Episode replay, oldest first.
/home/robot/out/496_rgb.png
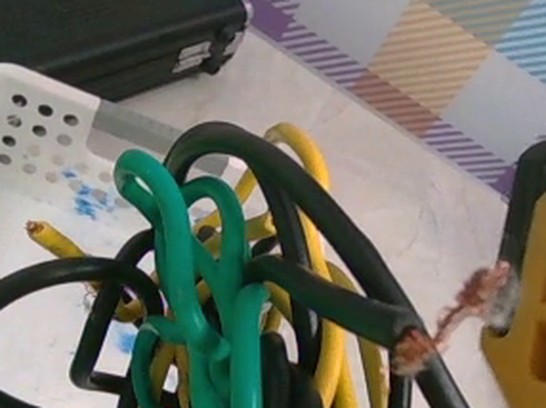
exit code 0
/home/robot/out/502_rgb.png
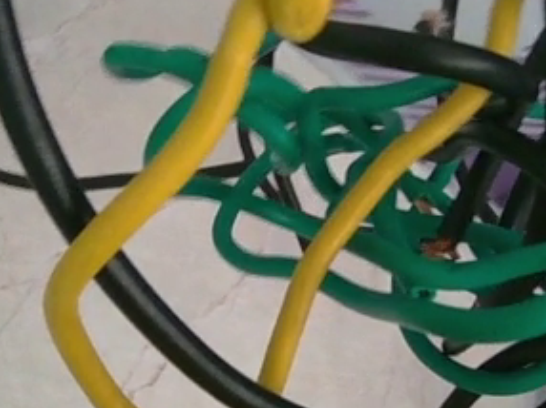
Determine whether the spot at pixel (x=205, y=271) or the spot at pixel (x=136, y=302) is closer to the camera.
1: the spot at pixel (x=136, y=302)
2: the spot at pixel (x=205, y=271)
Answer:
1
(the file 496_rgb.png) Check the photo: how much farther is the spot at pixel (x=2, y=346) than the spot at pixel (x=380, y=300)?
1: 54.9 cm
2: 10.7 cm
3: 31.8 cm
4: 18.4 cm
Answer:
3
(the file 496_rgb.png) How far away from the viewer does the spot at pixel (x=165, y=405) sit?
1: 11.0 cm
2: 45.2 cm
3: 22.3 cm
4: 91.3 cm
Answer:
1
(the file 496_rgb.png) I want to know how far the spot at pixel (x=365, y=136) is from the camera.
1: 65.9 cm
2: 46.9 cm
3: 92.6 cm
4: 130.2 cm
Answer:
1
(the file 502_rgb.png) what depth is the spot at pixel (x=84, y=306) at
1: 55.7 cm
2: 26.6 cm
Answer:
2
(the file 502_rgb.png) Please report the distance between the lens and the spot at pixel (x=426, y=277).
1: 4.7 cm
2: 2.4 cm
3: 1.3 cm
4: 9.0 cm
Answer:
4
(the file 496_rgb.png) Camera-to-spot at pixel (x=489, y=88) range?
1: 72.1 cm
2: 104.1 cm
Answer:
1
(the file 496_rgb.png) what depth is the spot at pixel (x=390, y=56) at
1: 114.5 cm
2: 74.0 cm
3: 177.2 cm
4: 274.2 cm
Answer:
2
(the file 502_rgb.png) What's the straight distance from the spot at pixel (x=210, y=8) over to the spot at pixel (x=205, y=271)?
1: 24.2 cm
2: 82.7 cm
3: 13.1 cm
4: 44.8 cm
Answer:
3
